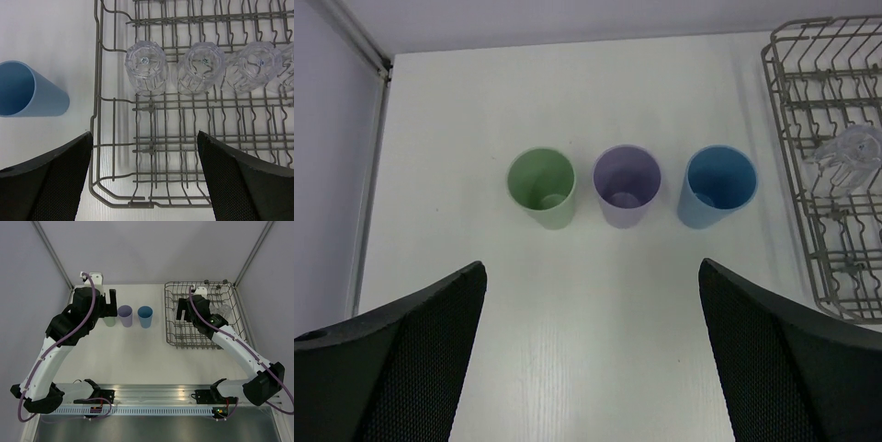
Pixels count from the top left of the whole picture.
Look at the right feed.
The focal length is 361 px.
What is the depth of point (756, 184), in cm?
42.8
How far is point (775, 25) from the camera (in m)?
0.65
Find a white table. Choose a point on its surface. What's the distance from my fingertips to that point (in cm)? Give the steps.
Where the fingertips would meet: at (589, 267), depth ≈ 14.9 cm
White table: at (569, 350), depth ≈ 50.4 cm
Ahead = object depth − fingertip depth = 50.4 − 14.9 = 35.5 cm
Right of the fingertips ≈ -3.1 cm
Down from the fingertips ≈ 16.0 cm
Total distance = √(ahead² + right² + down²) = √(35.5² + (-3.1)² + 16.0²) = 39.1 cm
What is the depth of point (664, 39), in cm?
65.0
